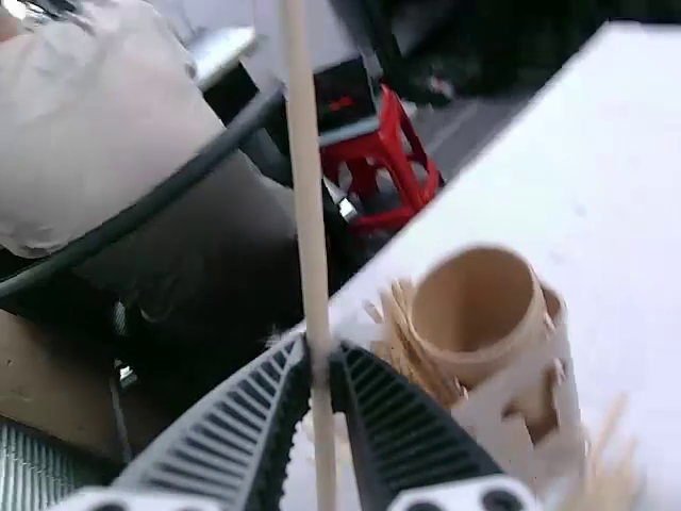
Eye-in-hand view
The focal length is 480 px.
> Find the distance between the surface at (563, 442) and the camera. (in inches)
12.8
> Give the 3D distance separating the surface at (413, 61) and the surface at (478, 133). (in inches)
26.8
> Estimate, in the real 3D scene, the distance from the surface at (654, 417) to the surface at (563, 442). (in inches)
3.2
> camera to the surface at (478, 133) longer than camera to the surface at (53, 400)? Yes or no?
Yes.
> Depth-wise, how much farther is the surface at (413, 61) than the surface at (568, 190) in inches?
74.1
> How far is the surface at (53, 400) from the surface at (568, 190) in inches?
48.6
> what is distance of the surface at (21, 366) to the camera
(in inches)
46.2
